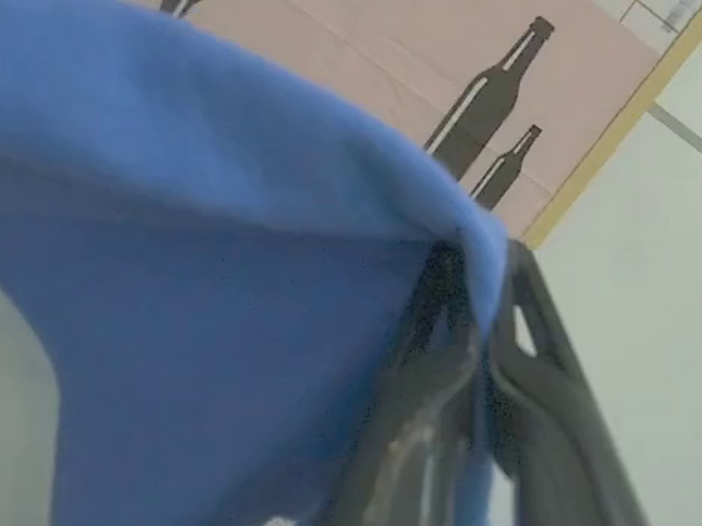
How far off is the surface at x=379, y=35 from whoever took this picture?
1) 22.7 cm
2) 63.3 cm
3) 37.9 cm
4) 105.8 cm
2
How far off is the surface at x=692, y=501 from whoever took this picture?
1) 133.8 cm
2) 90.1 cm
2
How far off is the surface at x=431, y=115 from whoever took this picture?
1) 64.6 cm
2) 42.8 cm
1
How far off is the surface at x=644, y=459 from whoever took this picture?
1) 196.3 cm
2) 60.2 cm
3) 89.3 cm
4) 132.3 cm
3
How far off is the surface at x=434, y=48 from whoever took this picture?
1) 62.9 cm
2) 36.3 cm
1
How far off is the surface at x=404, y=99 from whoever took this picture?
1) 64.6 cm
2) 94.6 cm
1
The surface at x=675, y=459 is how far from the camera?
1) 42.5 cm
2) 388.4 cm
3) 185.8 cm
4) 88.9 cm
4
